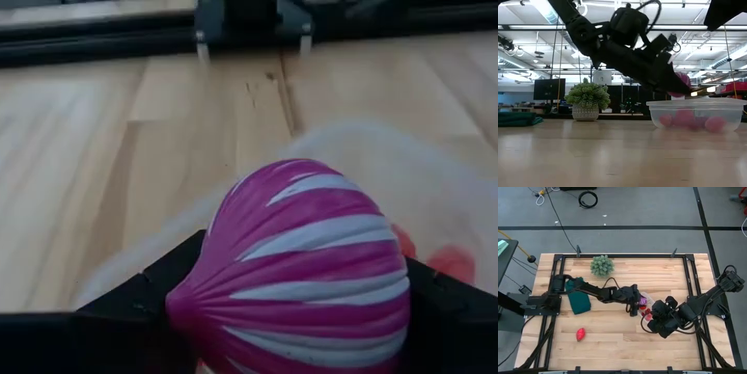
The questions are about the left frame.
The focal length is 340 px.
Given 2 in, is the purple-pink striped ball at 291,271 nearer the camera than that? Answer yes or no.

No

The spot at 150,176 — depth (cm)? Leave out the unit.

24.3

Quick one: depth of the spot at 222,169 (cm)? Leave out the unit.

24.2

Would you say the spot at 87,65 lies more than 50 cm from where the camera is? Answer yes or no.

No

